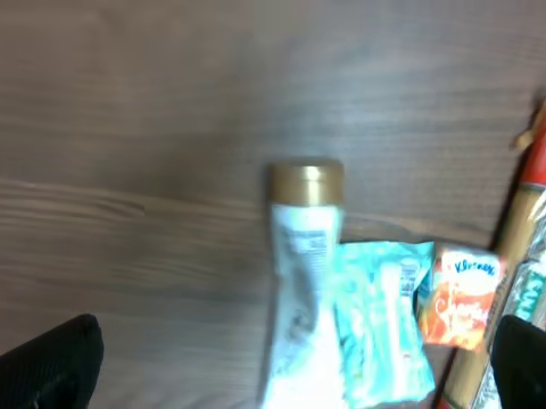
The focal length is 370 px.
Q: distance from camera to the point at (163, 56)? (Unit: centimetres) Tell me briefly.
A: From where the picture was taken, the point at (163, 56) is about 25.9 centimetres away.
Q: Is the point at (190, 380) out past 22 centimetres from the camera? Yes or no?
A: yes
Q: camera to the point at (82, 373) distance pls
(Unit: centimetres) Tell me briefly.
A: From the lens, the point at (82, 373) is about 8.8 centimetres away.
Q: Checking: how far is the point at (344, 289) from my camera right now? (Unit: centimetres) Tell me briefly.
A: The distance from the camera to the point at (344, 289) is 26.1 centimetres.
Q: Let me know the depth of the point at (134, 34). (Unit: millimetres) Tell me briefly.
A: In this image, the depth of the point at (134, 34) is roughly 257 millimetres.
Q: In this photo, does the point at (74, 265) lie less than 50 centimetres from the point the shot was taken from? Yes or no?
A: yes
